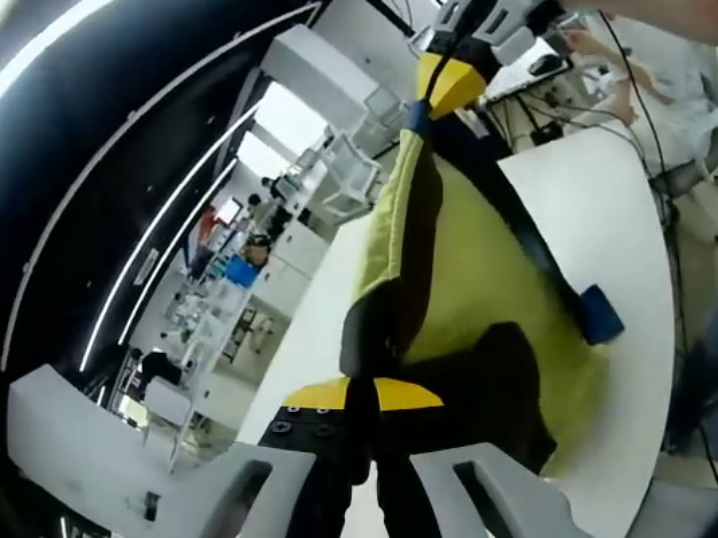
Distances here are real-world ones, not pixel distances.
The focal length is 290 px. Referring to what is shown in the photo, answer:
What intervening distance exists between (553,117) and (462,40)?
1.902 metres

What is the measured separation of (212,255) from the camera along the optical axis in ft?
19.411

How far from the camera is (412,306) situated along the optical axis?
0.149 m

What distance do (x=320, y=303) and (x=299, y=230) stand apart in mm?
1692

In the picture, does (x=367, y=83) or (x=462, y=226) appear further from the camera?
(x=367, y=83)

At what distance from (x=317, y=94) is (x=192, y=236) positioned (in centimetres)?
452.2

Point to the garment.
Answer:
(470, 283)

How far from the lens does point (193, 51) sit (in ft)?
6.641

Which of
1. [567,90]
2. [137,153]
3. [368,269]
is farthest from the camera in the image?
[137,153]

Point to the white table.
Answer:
(631,216)

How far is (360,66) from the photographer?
4.087 meters

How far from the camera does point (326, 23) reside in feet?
11.392

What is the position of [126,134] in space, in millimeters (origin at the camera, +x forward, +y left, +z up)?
(2012, 2489, 1410)

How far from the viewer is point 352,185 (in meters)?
2.343

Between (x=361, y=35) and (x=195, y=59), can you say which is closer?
(x=195, y=59)

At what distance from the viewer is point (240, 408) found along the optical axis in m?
2.090

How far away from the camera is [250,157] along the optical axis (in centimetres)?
660.5

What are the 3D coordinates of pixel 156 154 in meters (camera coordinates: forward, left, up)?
(2.961, 2.810, 1.554)

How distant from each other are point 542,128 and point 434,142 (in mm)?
1947
